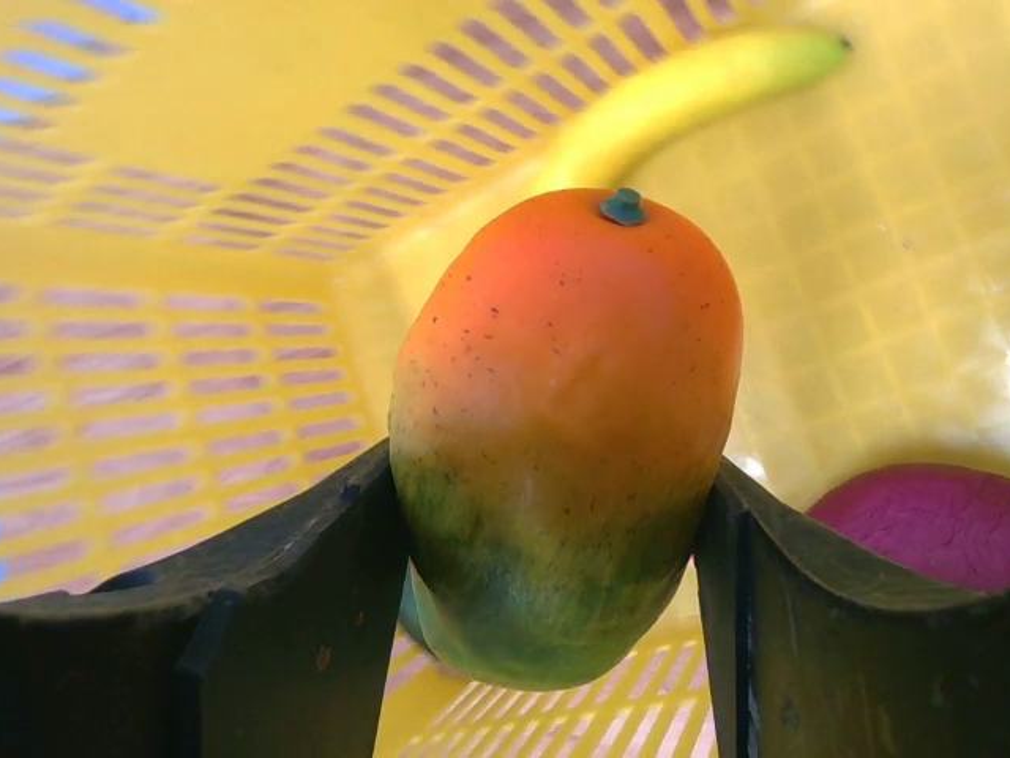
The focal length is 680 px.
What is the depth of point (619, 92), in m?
0.298
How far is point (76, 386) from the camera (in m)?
0.284
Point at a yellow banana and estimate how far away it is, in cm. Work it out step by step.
Position in the image: (756, 63)
Opposite edges: (661, 62), (695, 128)
Size in the image = √((695 − 661)² + (128 − 62)²) = 74 px
Physical size ≈ 3.1 cm
Depth = focal length × physical size / size in the image = 680 × 3.1 / 74 = 28.5 cm
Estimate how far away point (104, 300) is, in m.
0.300
